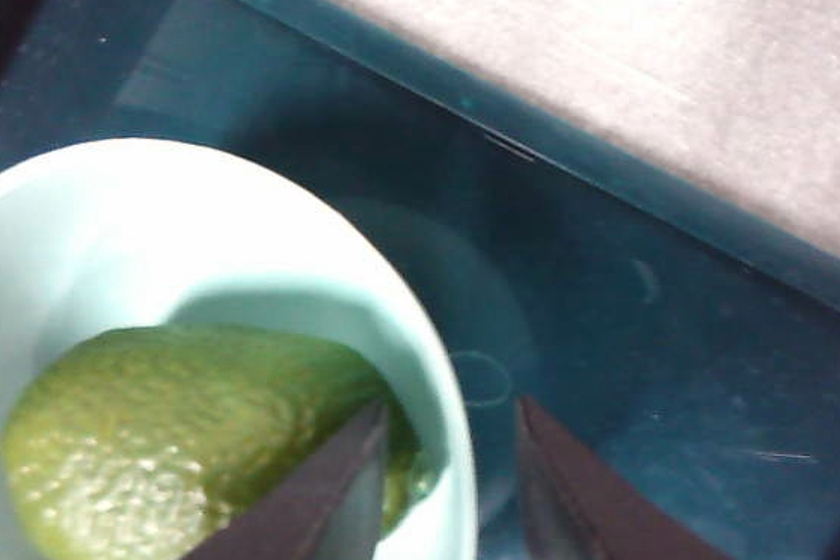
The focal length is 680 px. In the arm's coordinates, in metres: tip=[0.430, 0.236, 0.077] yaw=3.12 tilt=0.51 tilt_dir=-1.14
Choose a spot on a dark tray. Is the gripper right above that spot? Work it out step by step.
Dark tray: at (729, 363)
Spot straight below the gripper: (453, 422)
Gap right in the image ≈ 0.052 m
Gap up in the image ≈ 0.010 m
Image right, in the arm's axes = (cos(yaw), sin(yaw)) = (cos(3.12), sin(3.12)) = (-1.000, 0.022)
Image up, in the arm's axes = (-sin(yaw), cos(yaw)) = (-0.022, -1.000)
Move = gap right × image right + gap up × image up = 0.052 × (-1.000, 0.022) + 0.010 × (-0.022, -1.000) = (-0.052, -0.009) m
Goal = tip + move = (0.430, 0.236) + (-0.052, -0.009) = (0.378, 0.227) m
Length of the move = √((-0.052)² + (-0.009)²) = 0.053 m
Lined up (within 0.02 m)? 0.053 ≥ 0.02, so no
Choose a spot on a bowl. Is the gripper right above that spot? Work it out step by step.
Bowl: at (95, 237)
Spot straight below the gripper: (453, 422)
Gap right in the image ≈ -0.070 m
Gap up in the image ≈ 0.034 m
Image right, in the arm's axes = (cos(yaw), sin(yaw)) = (cos(3.12), sin(3.12)) = (-1.000, 0.022)
Image up, in the arm's axes = (-sin(yaw), cos(yaw)) = (-0.022, -1.000)
Move = gap right × image right + gap up × image up = -0.070 × (-1.000, 0.022) + 0.034 × (-0.022, -1.000) = (0.069, -0.036) m
Goal = tip + move = (0.430, 0.236) + (0.069, -0.036) = (0.499, 0.200) m
Length of the move = √(0.069² + (-0.036)²) = 0.078 m
Lined up (within 0.02 m)? 0.078 ≥ 0.02, so no
